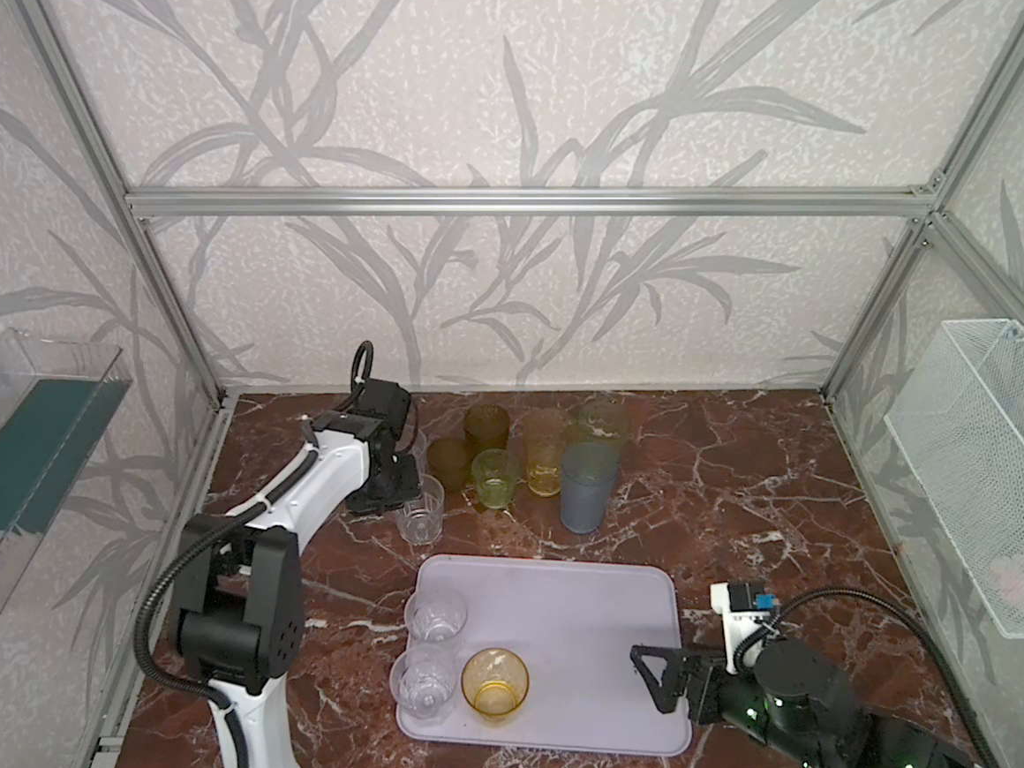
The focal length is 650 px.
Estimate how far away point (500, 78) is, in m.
0.858
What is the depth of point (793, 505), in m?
1.079
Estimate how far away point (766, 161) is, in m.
0.949
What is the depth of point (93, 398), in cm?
72.3
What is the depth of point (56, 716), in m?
0.842
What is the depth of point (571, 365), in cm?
125.0
